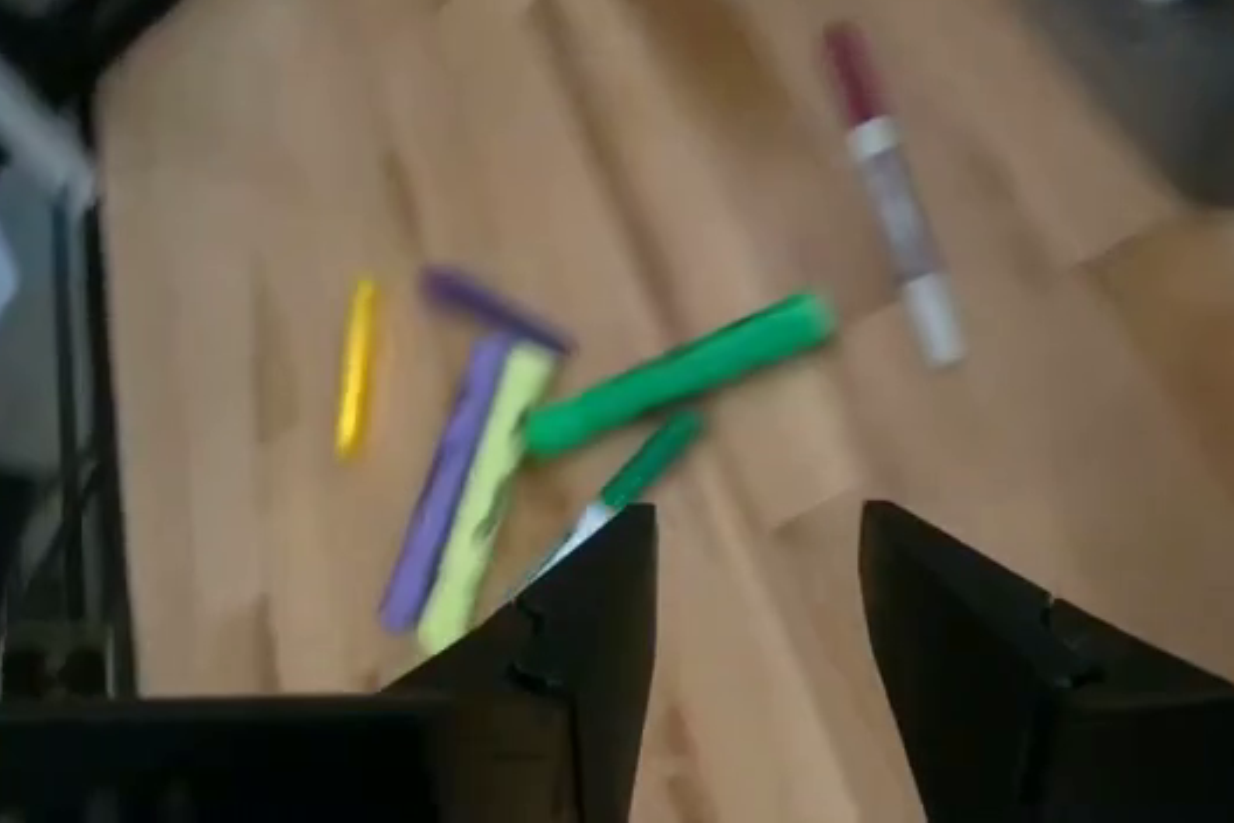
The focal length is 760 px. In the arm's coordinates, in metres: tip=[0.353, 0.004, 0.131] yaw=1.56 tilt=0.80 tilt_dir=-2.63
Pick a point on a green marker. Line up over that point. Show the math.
Green marker: at (678, 372)
Going straight down, the gripper lands at: (941, 591)
Error right in the picture ≈ -0.079 m
Error up in the picture ≈ 0.075 m
Picture right, in the arm's axes = (cos(yaw), sin(yaw)) = (cos(1.56), sin(1.56)) = (0.011, 1.000)
Picture up, in the arm's axes = (-sin(yaw), cos(yaw)) = (-1.000, 0.011)
Move = error right * picture right + error up * picture up = -0.079 * (0.011, 1.000) + 0.075 * (-1.000, 0.011) = (-0.076, -0.078) m
New position = tip + move = (0.353, 0.004) + (-0.076, -0.078) = (0.277, -0.074) m
Length of the move = sqrt((-0.076)^2 + (-0.078)^2) = 0.109 m
Lined up before moving (within 0.02 m)? 0.109 >= 0.02, so no
